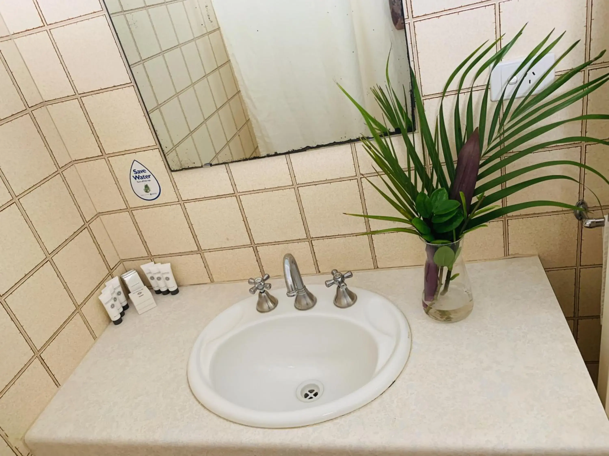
Q: Camera-to-square wall tile at <452, 41> range?
[A] 1.673 metres
[B] 1.139 metres
A: [B]
Q: Camera-to-white oval basin range?
[A] 1.344 metres
[B] 2.579 metres
A: [A]
Q: Camera-to-glass vase range?
[A] 1.154 metres
[B] 0.638 metres
A: [A]
